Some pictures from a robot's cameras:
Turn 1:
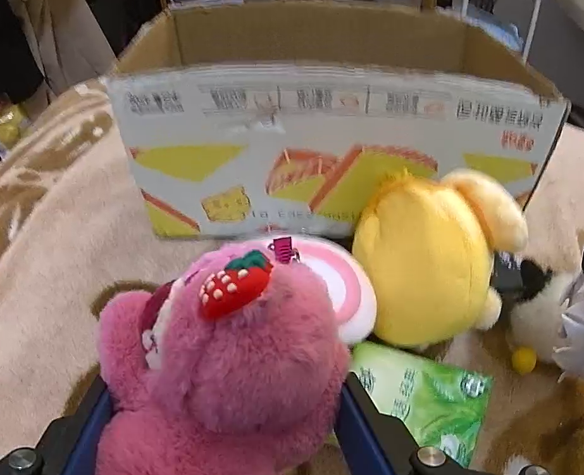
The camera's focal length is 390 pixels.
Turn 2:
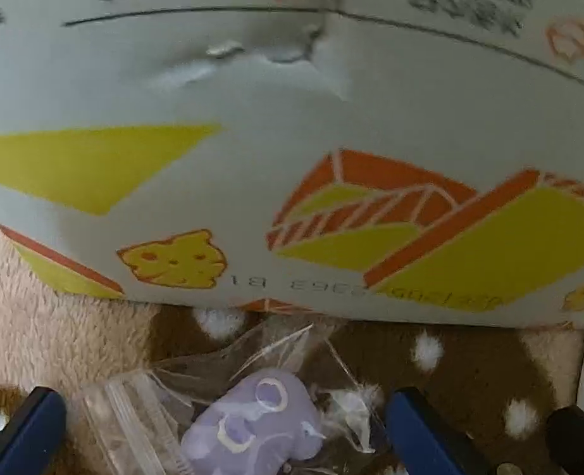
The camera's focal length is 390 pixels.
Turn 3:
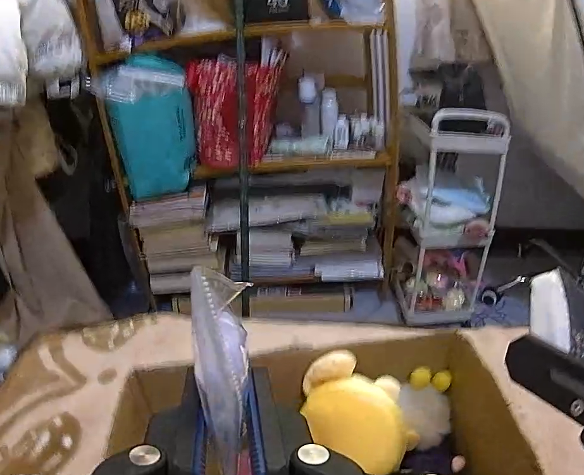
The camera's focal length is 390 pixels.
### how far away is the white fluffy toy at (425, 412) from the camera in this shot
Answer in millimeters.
258 millimetres

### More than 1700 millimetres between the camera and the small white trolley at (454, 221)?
No

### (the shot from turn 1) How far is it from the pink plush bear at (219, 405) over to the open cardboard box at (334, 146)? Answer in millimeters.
146 millimetres

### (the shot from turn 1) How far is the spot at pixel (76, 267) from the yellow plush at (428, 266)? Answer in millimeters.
214 millimetres

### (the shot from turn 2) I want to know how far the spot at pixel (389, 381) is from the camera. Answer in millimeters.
119 millimetres

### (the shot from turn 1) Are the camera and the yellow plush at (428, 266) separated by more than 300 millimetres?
No

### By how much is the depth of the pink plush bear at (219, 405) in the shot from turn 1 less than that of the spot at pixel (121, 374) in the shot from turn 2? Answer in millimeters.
27 millimetres

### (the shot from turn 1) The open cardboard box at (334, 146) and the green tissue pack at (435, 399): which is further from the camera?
The open cardboard box

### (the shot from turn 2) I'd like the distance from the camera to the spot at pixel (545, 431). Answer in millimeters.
112 millimetres

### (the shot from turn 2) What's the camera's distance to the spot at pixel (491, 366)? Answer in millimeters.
124 millimetres

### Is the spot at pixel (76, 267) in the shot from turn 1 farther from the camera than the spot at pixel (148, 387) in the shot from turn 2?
Yes

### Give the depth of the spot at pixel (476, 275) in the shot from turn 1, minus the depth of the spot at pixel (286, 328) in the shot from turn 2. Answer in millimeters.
23 millimetres

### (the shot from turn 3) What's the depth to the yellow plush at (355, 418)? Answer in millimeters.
225 millimetres

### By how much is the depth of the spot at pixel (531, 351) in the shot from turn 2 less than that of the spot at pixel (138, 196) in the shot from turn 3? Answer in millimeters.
757 millimetres

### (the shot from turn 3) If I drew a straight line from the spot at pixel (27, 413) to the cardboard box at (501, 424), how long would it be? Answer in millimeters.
443 millimetres

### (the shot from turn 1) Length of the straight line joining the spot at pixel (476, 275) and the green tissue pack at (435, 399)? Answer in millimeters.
59 millimetres

